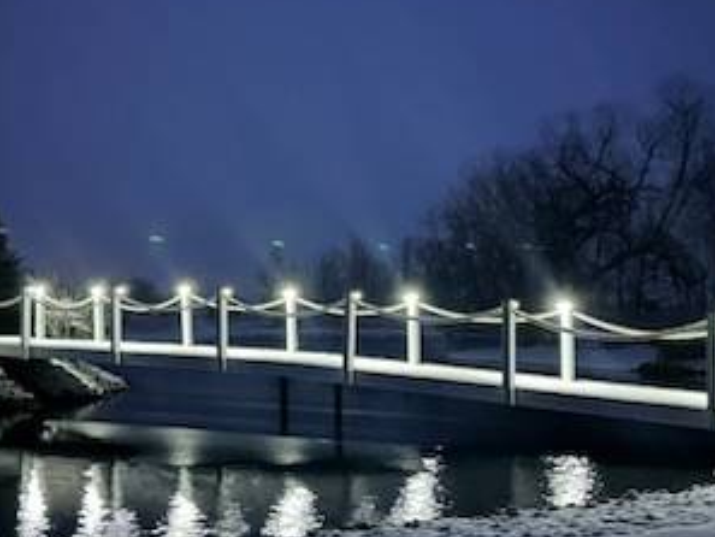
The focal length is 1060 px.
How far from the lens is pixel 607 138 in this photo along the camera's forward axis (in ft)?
159

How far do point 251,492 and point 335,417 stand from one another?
8.96m

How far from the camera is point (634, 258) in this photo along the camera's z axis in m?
49.8

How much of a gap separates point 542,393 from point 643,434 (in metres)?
6.38

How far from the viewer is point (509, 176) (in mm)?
53043

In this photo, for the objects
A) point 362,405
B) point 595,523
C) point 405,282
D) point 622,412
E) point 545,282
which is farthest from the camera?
point 405,282

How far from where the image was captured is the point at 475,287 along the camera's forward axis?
179 ft

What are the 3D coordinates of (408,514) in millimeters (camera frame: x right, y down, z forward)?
(516, 2523, 10781)

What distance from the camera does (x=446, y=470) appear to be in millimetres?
14058

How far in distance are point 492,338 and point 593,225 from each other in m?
6.89

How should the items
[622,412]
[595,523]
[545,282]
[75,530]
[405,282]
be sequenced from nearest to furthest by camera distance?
[595,523] → [75,530] → [622,412] → [545,282] → [405,282]

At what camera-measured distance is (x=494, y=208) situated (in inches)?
2068

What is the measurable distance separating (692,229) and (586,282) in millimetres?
6021

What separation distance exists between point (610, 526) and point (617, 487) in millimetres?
5985

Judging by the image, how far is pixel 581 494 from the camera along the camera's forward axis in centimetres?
1185

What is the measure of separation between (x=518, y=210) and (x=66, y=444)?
36.4 metres

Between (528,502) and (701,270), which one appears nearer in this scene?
(528,502)

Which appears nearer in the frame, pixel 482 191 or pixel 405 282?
pixel 482 191

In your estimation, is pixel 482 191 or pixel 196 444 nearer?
pixel 196 444

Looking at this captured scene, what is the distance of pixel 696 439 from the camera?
18.3 m

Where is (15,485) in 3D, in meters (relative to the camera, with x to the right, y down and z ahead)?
(-4.23, 2.68, 12.71)

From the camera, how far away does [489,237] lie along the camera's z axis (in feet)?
172

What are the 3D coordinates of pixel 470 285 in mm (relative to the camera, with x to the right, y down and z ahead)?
(5827, 915, 55422)
